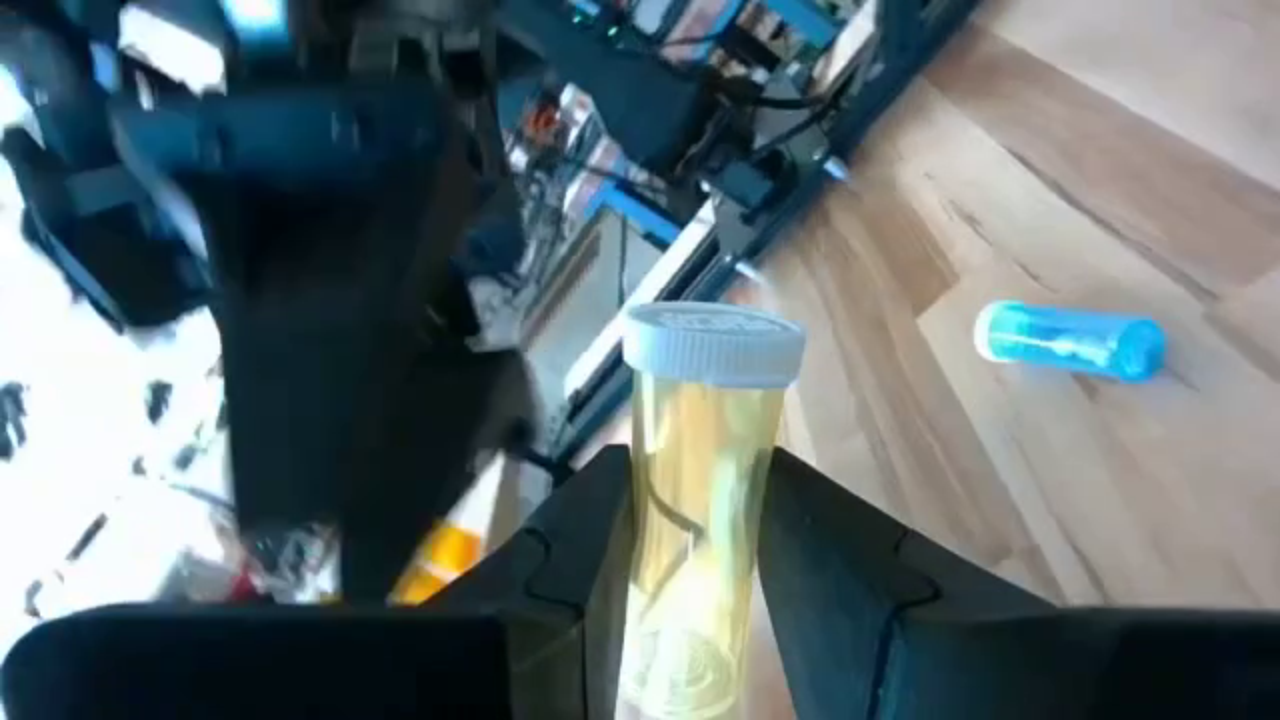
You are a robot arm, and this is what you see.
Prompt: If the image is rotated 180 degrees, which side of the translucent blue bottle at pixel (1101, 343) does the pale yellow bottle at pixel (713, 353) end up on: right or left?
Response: Right.

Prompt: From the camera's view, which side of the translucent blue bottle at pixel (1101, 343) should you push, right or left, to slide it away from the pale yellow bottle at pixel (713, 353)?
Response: Left.

